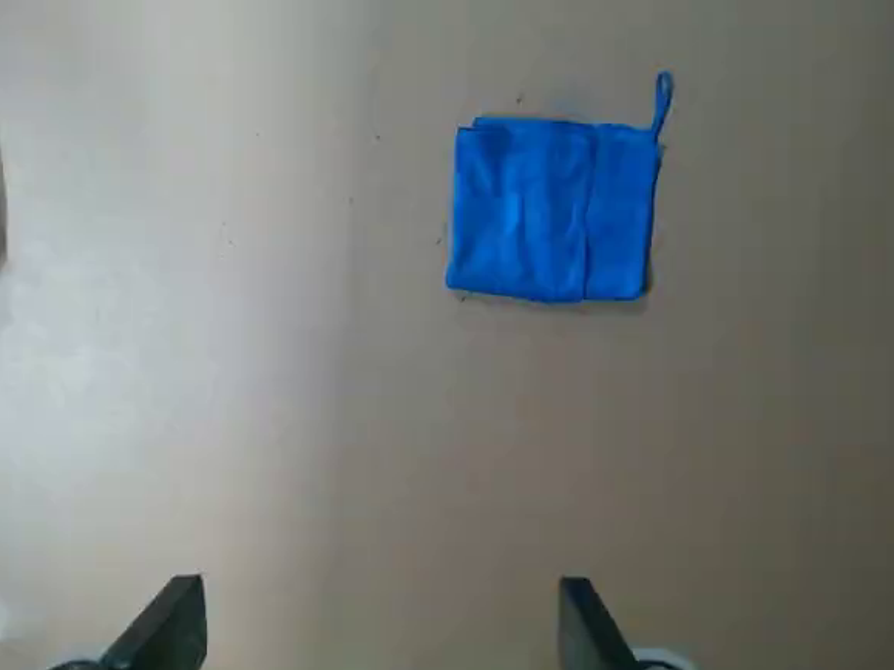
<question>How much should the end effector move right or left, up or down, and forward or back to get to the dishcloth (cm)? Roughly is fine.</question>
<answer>The three-part move needed to put the fingertips on the dishcloth is 12 centimeters to the right, 15 centimeters up and 37 centimeters forward.</answer>
